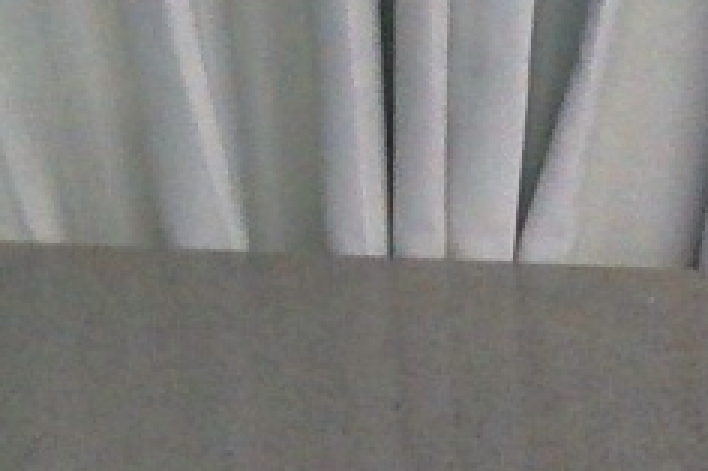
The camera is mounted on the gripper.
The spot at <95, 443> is 0 millimetres above the table.
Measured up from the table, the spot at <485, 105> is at 97 millimetres.
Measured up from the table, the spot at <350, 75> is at 111 millimetres.
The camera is 310 millimetres above the table.
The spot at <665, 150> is 66 millimetres above the table.
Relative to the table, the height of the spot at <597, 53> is 128 millimetres.
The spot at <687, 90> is 101 millimetres above the table.
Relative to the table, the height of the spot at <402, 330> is 0 millimetres.
